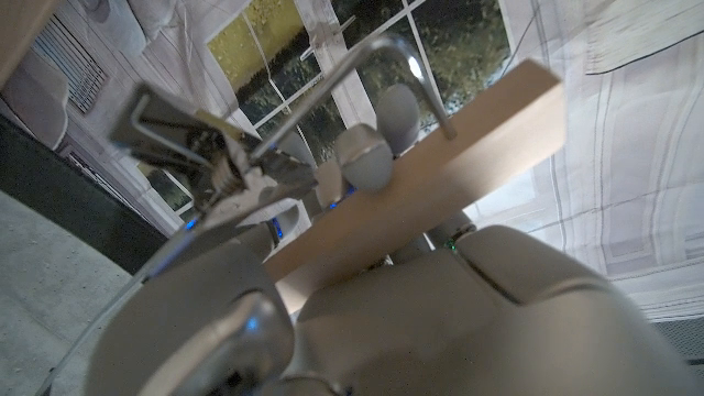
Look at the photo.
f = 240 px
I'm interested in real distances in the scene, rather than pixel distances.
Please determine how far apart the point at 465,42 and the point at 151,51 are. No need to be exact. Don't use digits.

four hundred eighty-one millimetres

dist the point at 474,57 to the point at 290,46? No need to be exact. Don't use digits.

two hundred twenty-four millimetres

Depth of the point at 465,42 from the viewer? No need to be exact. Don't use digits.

two hundred fifty-one millimetres

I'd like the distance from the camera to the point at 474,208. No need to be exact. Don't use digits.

three hundred seventy-eight millimetres

